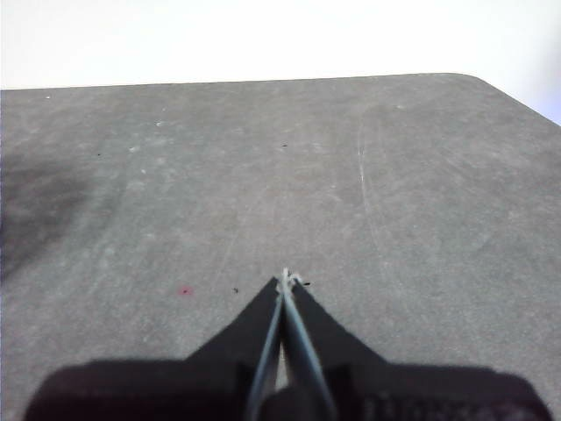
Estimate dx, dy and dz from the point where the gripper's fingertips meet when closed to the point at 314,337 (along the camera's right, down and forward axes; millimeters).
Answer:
(5, -1, -34)

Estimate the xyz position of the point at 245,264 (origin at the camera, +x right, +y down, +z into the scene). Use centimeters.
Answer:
(-3.3, 4.4, 31.6)

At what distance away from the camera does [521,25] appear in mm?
703

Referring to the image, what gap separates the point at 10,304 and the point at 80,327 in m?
0.062

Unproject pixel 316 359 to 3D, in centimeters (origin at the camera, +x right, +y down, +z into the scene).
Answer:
(0.6, 3.0, 8.1)

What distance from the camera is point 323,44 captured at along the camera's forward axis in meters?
0.697

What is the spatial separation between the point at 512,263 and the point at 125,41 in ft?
2.135

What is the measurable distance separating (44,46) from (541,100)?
3.031 feet

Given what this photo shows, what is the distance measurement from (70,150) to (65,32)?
0.280 metres

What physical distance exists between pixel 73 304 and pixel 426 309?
0.818 ft

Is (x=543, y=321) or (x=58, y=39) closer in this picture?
(x=543, y=321)

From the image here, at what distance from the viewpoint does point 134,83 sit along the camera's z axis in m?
0.703

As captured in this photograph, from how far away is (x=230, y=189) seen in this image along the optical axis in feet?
1.349

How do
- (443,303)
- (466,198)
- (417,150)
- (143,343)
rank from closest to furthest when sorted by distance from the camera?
(143,343) → (443,303) → (466,198) → (417,150)

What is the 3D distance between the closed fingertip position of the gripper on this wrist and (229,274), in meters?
0.190

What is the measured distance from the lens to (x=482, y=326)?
10.45 inches

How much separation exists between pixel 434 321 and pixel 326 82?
1.817ft

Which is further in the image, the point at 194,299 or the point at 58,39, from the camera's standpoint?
the point at 58,39

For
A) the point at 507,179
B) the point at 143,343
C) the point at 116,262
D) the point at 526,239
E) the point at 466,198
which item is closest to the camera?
the point at 143,343

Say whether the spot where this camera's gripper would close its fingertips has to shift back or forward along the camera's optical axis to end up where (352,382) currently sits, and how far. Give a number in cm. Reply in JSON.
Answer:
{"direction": "back", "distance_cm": 6.6}

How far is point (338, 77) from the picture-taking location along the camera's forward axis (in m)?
0.744

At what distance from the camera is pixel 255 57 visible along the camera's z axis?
69.8cm

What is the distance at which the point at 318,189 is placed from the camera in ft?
1.348

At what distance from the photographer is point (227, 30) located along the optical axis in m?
0.667

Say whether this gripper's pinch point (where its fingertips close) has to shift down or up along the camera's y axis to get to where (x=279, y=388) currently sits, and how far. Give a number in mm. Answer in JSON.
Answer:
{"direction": "down", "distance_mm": 72}

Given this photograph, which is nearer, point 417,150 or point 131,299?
point 131,299

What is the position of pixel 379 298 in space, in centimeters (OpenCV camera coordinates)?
(6.7, 6.5, 28.6)
